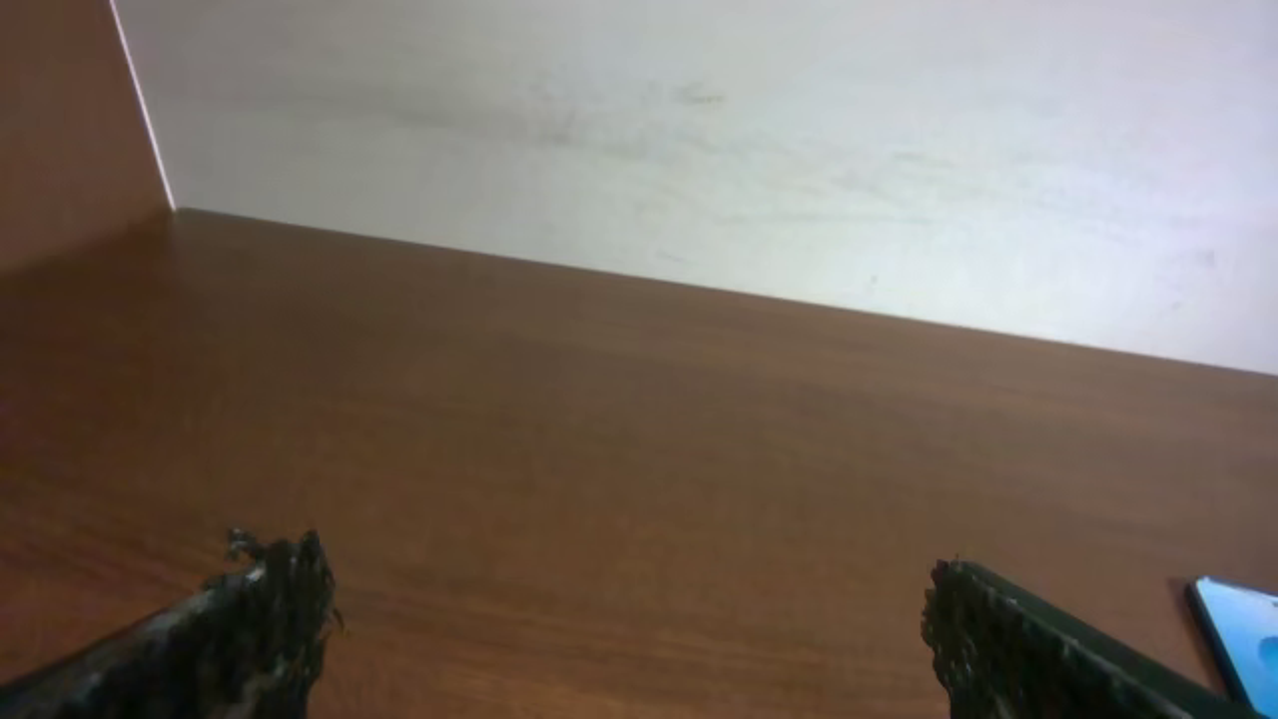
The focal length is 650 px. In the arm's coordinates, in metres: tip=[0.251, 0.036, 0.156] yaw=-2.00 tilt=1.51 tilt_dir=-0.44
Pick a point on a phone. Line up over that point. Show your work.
Phone: at (1235, 610)
Going straight down, the gripper lands: below the image
Gap right in the image ~ 0.322 m
Gap up in the image ~ 0.155 m
Image right, in the arm's axes = (cos(yaw), sin(yaw)) = (cos(-2.00), sin(-2.00)) = (-0.416, -0.909)
Image up, in the arm's axes = (-sin(yaw), cos(yaw)) = (0.909, -0.416)
Move = gap right * image right + gap up * image up = 0.322 * (-0.416, -0.909) + 0.155 * (0.909, -0.416) = (0.007, -0.357) m
Goal = tip + move = (0.251, 0.036) + (0.007, -0.357) = (0.258, -0.321) m
Length of the move = sqrt(0.007**2 + (-0.357)**2) = 0.357 m
Lined up to begin with (within 0.02 m)? 0.357 >= 0.02, so no
